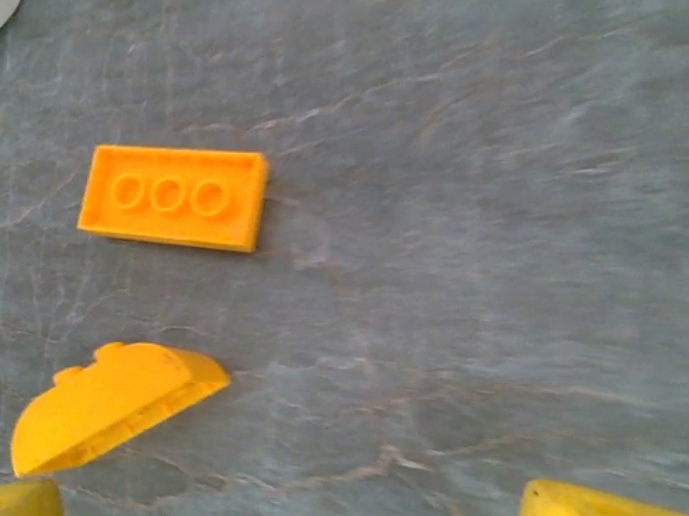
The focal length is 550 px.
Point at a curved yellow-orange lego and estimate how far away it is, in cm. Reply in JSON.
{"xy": [115, 407], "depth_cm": 15.8}
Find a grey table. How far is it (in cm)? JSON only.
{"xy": [508, 250], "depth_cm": 16.7}
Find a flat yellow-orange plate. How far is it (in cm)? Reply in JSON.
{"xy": [173, 197], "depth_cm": 19.1}
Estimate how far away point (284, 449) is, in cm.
17.5
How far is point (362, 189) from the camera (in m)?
0.18
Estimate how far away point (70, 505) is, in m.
0.19
